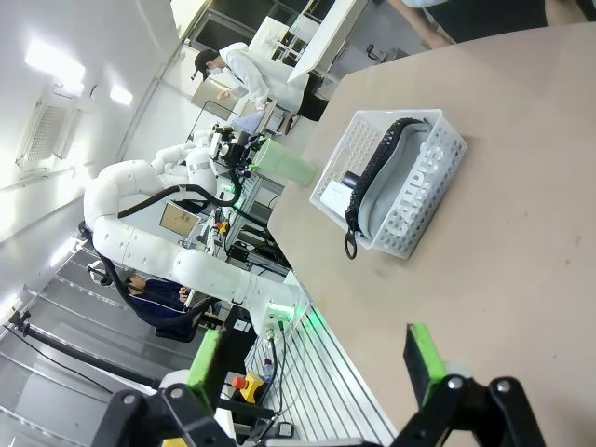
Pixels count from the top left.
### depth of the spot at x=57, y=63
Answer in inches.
75.3 in

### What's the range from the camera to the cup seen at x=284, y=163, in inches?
35.8 in

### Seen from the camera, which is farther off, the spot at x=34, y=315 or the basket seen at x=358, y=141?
the spot at x=34, y=315

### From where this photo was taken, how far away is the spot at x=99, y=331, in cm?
347.6 cm

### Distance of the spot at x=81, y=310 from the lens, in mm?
3505 mm

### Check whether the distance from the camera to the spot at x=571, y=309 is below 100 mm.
no

